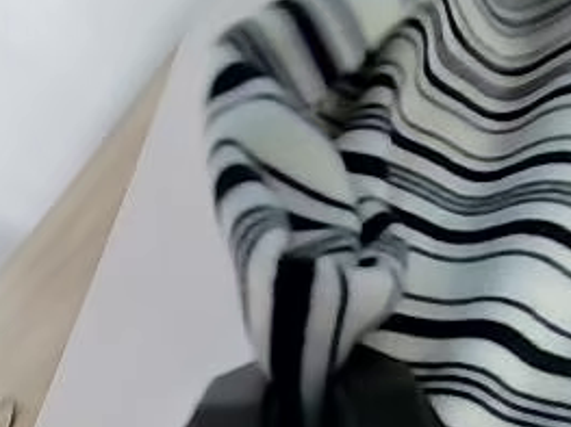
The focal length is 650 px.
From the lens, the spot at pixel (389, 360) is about 7.7 centimetres away.
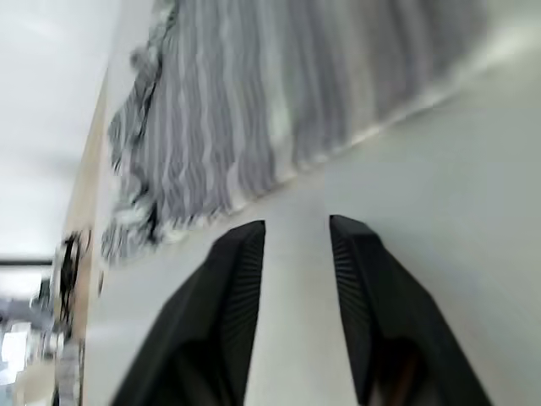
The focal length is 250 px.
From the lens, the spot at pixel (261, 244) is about 8.6 centimetres away.
